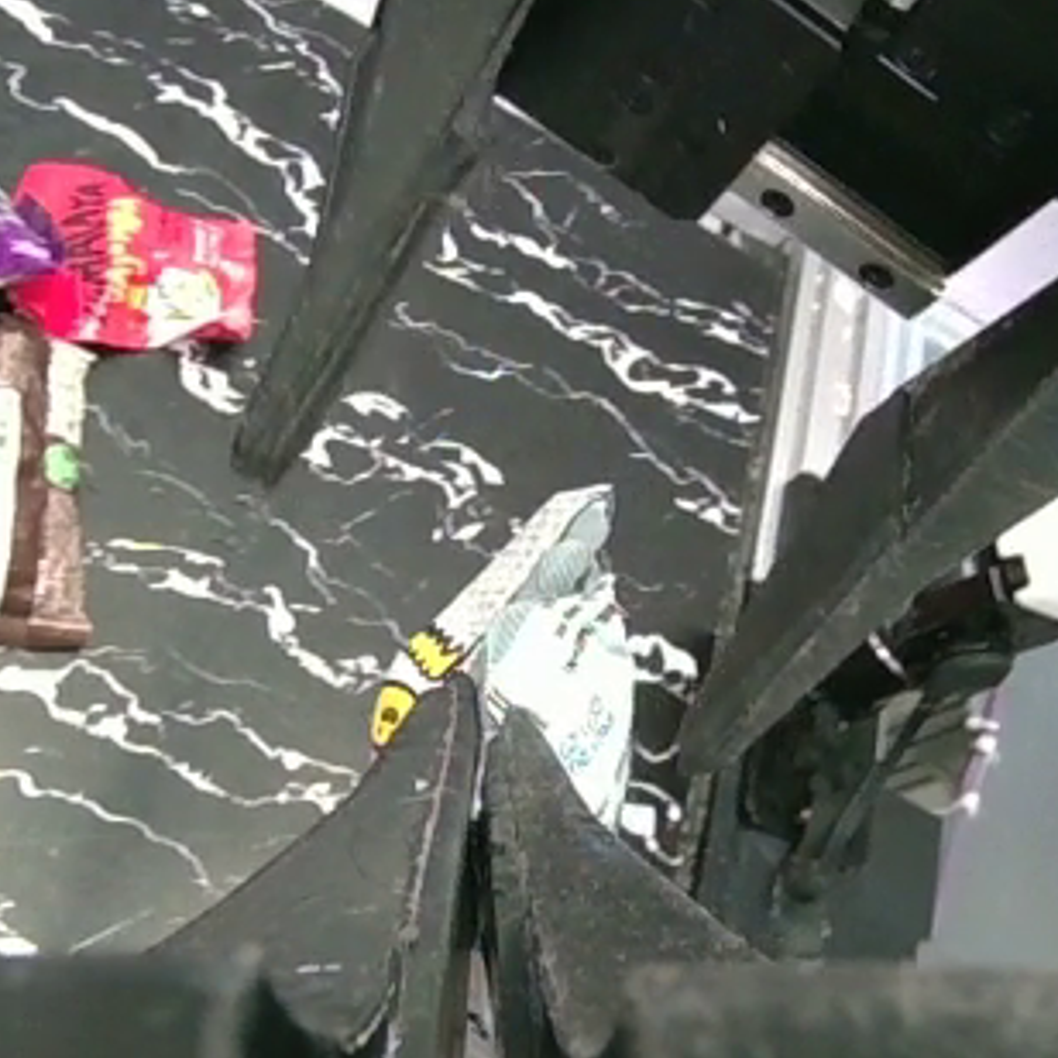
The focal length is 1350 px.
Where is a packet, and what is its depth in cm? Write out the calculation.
Pixel: (5, 585)
Edges: (6, 643), (10, 317)
Span in pixels = sqrt((10 - 6)**2 + (643 - 317)**2) = 326 px
True span ~ 12.1 cm
Distance = focal length * true span / span in pixels = 1350 * 12.1 / 326 = 50.1 cm
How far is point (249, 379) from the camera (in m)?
0.575
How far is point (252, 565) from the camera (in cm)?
54.1
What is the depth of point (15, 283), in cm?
52.6
